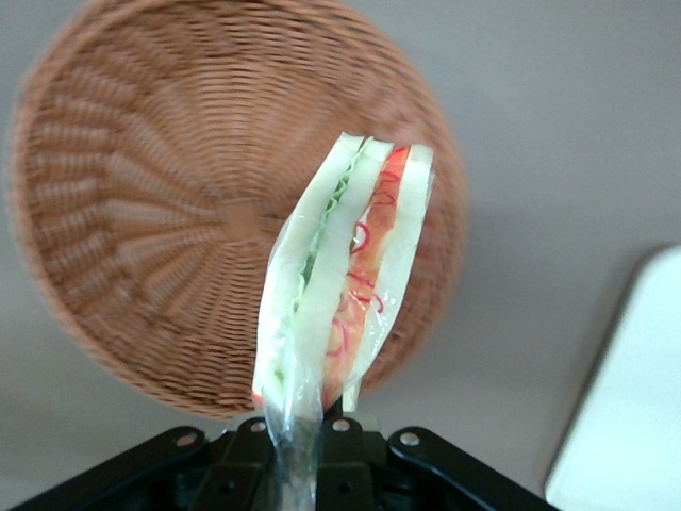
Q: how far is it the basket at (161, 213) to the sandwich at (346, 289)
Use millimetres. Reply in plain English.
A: Best guess: 223 mm.
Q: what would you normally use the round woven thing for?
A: it's normally used for holding or carrying things like bread or fruit.
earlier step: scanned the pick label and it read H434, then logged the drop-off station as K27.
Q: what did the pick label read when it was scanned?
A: the pick label read H434.
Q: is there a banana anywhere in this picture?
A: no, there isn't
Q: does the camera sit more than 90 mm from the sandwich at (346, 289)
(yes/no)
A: Yes
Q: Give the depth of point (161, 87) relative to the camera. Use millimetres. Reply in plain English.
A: Estimated at 279 mm.
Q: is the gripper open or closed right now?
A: closed on the wrapped item
